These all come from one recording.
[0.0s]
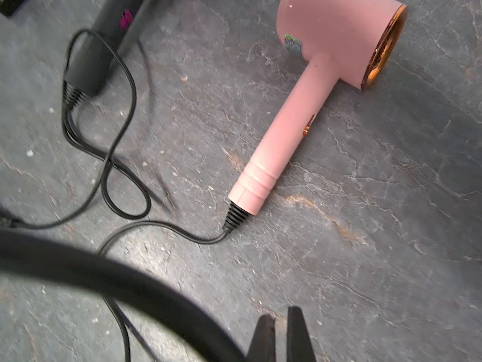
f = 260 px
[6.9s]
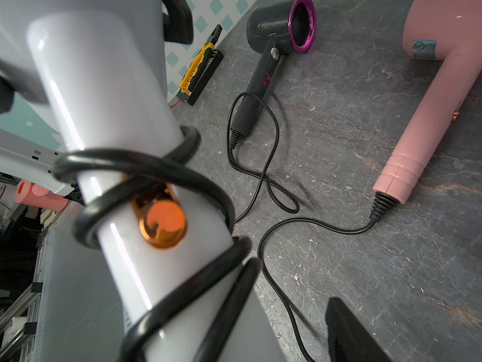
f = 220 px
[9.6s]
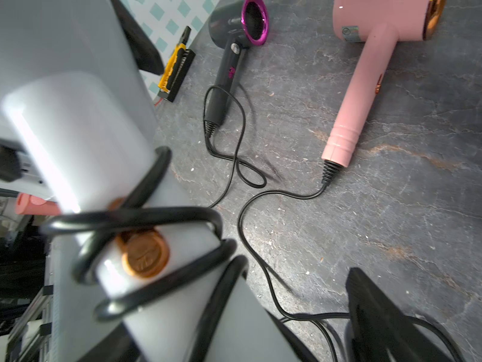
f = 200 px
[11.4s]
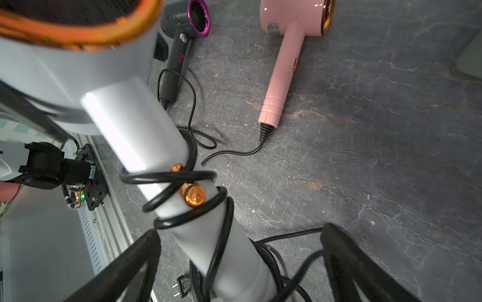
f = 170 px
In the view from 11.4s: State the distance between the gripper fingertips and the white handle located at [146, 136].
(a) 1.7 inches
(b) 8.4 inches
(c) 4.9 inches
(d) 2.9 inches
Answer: d
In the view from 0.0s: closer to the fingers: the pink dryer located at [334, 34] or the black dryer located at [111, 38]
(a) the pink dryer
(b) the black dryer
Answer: a
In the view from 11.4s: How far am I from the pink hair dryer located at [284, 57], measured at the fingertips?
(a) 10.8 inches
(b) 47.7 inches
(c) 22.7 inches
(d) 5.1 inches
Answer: a
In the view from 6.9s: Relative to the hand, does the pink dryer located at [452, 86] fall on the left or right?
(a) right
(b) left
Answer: a
